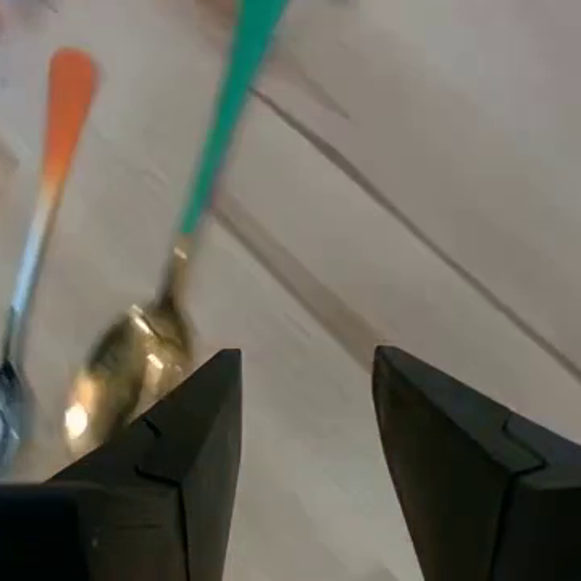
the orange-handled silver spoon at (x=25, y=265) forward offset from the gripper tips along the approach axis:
126 mm.
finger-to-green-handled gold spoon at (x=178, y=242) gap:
112 mm.
